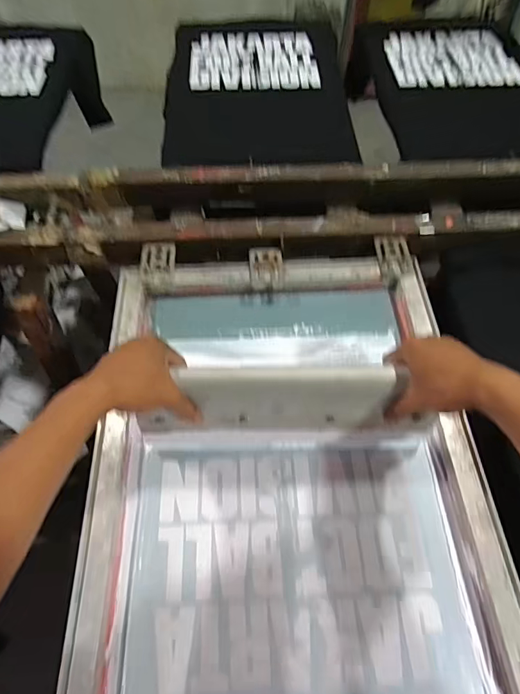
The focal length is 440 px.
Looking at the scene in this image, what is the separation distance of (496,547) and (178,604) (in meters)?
0.351

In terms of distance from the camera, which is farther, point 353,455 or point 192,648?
point 353,455

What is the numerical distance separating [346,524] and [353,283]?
1.147ft

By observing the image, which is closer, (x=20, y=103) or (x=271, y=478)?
(x=271, y=478)

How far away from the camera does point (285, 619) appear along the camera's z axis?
1.540 ft

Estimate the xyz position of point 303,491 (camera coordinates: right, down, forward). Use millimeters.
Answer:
(53, 176, 540)

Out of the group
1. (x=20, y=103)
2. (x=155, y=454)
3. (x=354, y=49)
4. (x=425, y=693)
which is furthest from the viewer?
(x=354, y=49)

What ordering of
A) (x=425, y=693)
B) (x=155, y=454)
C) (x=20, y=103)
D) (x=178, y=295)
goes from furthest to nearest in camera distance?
1. (x=20, y=103)
2. (x=178, y=295)
3. (x=155, y=454)
4. (x=425, y=693)

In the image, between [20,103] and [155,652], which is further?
[20,103]

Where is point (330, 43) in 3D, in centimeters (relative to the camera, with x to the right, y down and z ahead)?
(17.5, -74.9, 109.4)

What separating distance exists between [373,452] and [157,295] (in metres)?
0.390

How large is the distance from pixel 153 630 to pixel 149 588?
0.039 m

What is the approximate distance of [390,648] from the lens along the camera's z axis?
0.456 meters

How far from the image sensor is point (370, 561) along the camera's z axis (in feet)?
1.635

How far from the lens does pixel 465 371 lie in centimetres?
40.5

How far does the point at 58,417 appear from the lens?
36.1 cm

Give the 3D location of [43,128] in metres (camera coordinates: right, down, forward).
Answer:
(-0.527, -0.533, 1.079)

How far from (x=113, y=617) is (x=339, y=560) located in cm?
25.2

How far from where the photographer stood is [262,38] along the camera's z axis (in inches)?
44.78

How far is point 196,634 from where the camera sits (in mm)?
460

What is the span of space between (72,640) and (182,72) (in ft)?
3.718

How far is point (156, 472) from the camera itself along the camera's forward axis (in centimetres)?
55.0

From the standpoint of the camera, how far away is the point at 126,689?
0.436 metres
